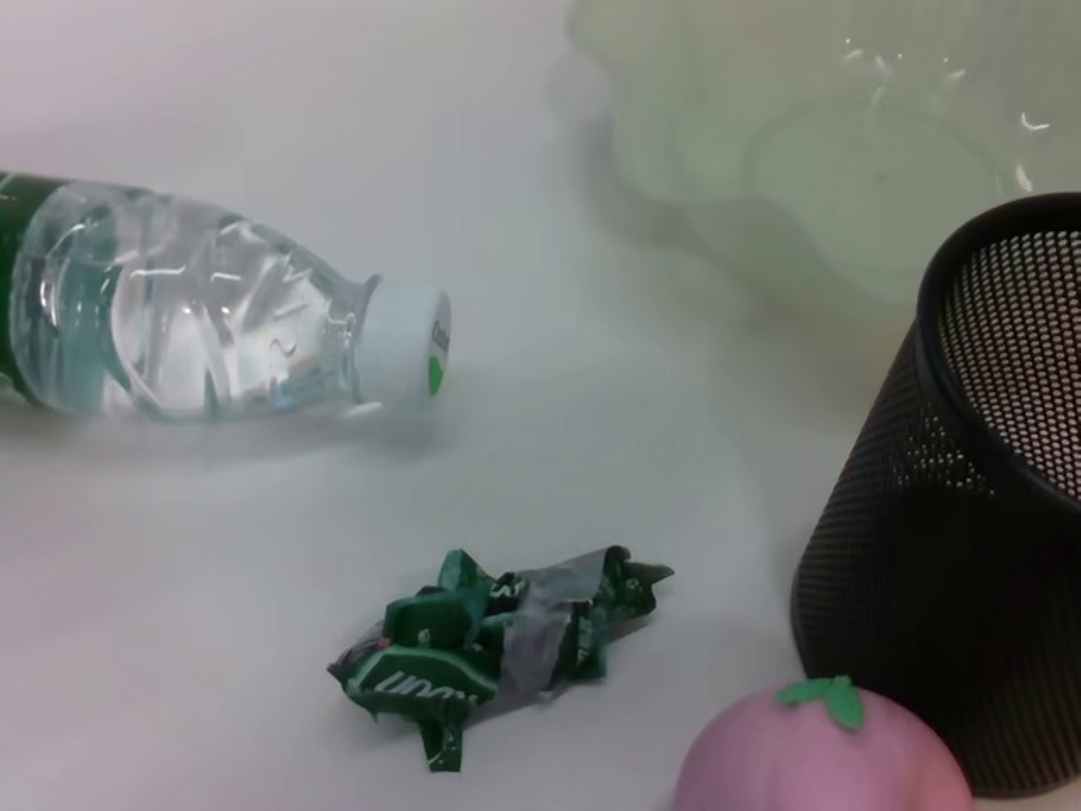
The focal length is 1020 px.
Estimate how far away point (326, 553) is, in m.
0.258
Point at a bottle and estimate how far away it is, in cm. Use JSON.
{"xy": [162, 308], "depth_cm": 24.5}
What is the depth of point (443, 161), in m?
0.357
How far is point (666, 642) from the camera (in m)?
0.246
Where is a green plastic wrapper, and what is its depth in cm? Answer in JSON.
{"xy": [478, 641], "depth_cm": 21.9}
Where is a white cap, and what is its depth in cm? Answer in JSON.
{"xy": [402, 342], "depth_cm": 25.1}
